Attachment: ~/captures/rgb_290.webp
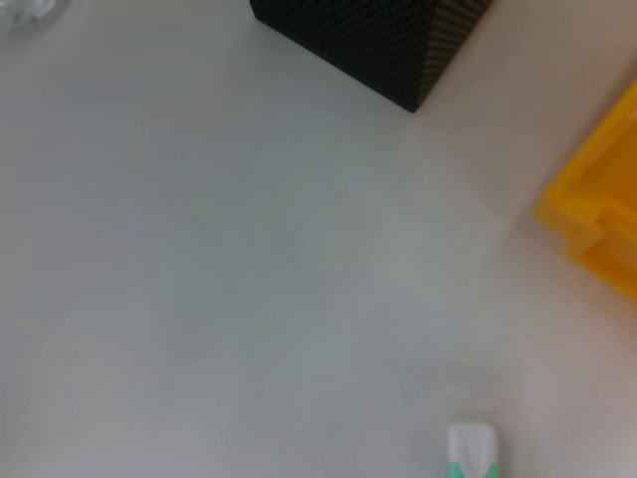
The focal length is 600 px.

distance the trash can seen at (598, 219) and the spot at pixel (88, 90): About 0.182 meters.
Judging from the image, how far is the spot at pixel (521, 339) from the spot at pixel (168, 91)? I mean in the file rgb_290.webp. That's roughly 0.153 meters.
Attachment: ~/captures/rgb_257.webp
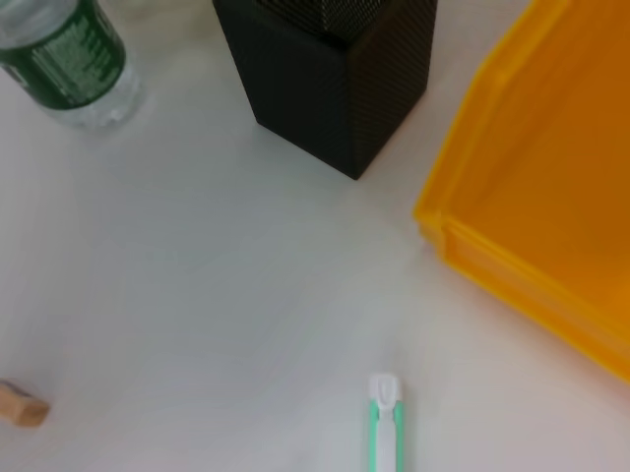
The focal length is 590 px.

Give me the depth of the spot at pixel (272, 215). 0.322 meters.
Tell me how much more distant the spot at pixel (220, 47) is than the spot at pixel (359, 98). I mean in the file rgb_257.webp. The gap is 0.107 meters.
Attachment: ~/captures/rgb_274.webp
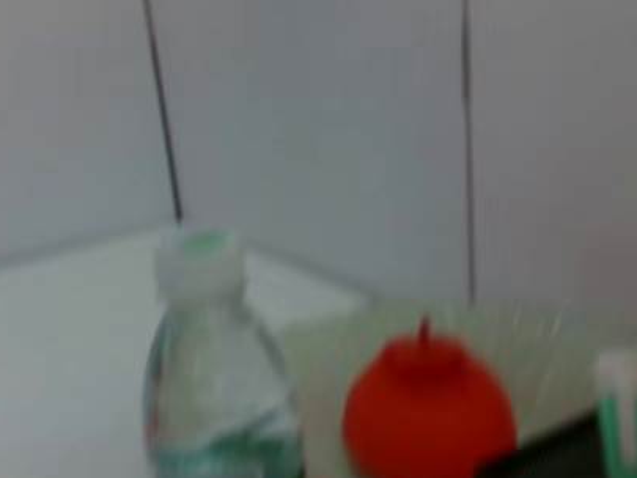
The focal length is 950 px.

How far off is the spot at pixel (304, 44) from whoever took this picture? It's about 0.709 meters away.
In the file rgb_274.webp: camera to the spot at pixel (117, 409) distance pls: It's about 0.585 meters away.
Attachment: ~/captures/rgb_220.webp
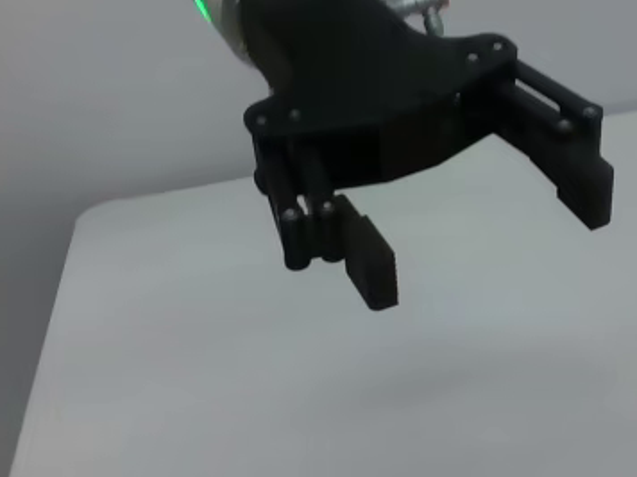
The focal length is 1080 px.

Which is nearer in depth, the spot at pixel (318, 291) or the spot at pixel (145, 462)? The spot at pixel (145, 462), I think.
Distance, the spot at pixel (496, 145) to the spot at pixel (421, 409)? Best guess: 0.346 meters.
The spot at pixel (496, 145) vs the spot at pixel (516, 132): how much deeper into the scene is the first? By about 0.489 meters.
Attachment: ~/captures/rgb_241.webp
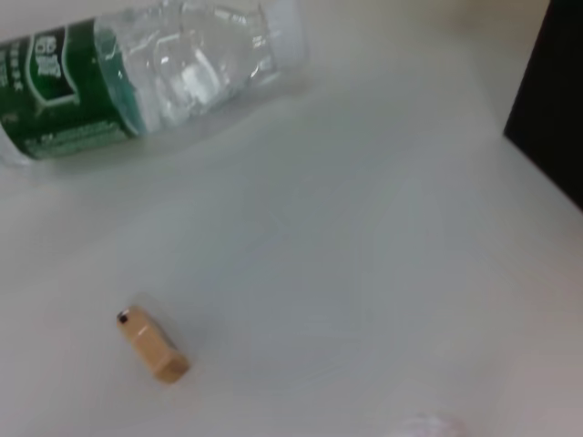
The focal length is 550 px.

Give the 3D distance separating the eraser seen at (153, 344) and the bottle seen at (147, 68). roughly 0.128 meters
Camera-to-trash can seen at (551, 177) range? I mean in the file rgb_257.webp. It's about 0.310 meters away.
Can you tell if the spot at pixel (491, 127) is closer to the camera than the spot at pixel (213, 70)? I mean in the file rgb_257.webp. Yes
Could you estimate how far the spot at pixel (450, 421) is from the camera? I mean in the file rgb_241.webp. The camera is 0.221 meters from the spot at pixel (450, 421).
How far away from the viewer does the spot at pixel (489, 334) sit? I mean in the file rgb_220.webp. Somewhere near 0.591 meters.
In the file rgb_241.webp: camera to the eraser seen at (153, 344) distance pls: 0.230 meters from the camera.
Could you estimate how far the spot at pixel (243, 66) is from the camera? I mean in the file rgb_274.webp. That's 0.783 meters.
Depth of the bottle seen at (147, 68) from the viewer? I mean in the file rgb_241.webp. That's 0.262 meters.
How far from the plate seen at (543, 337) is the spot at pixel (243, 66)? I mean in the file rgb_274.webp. Straight line: 0.366 meters.
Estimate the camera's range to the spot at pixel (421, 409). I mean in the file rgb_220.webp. I'd estimate 0.539 meters.
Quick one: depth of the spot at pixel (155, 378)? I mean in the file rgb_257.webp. Somewhere near 0.297 meters.
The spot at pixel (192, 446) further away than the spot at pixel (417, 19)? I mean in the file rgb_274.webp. No
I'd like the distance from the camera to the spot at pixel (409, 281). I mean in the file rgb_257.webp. The depth is 0.301 meters.
